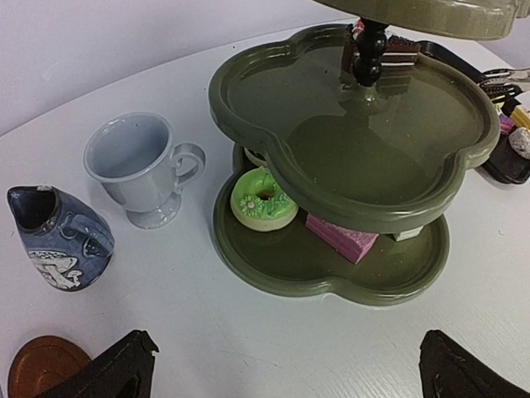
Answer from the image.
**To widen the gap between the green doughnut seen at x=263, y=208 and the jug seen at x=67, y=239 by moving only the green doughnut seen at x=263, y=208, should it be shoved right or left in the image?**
Right

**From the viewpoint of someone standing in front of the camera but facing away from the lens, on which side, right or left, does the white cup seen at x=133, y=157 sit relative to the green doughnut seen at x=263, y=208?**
Left

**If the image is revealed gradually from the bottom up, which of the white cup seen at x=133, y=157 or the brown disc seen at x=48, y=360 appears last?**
The white cup

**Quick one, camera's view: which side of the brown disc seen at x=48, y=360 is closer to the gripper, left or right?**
Right

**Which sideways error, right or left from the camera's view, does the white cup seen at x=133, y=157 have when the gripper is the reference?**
Left

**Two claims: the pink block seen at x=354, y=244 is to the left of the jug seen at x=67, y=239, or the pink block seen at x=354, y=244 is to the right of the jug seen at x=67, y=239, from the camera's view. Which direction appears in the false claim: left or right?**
Left

